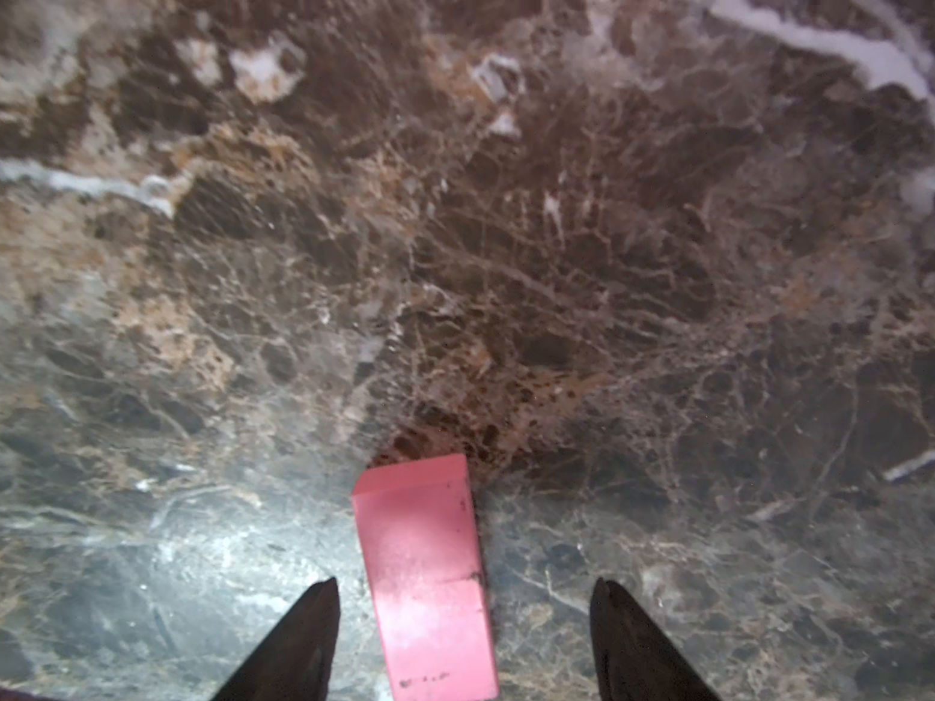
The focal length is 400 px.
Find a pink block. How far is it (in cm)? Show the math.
Pixel: (412, 499)
Opposite edges: (371, 592), (481, 575)
Span in the image = sqrt((481 - 371)^2 + (592 - 575)^2) = 111 px
True span: about 2.8 cm
Depth = focal length * true span / span in the image = 400 * 2.8 / 111 = 10.1 cm
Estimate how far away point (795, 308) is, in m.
0.107
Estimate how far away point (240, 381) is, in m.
0.107
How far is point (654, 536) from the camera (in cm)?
11.8
